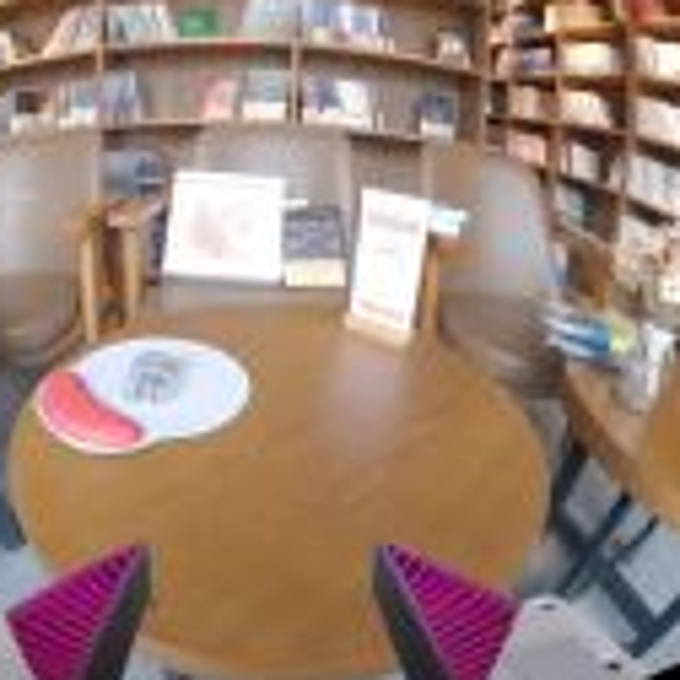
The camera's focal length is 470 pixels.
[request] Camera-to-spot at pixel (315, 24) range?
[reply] Roughly 1.76 metres.
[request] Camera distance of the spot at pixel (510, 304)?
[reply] Roughly 1.30 metres.
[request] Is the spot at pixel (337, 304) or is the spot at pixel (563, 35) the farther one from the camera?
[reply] The spot at pixel (563, 35).
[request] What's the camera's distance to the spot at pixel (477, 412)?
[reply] Roughly 0.58 metres.
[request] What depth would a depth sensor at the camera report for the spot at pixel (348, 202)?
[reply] Roughly 1.27 metres.
